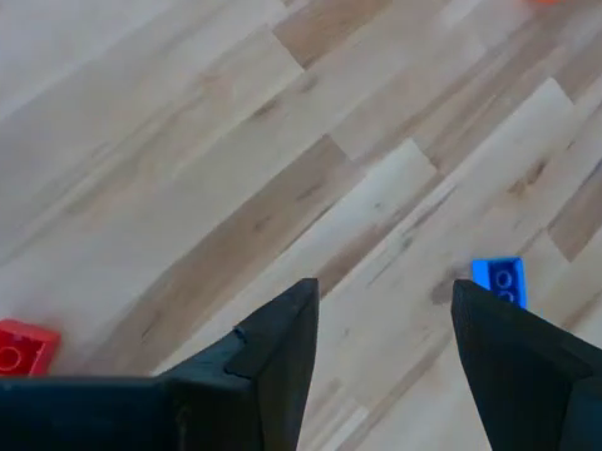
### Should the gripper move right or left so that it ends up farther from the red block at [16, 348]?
right

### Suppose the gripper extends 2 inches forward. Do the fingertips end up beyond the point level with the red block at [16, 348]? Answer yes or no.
no

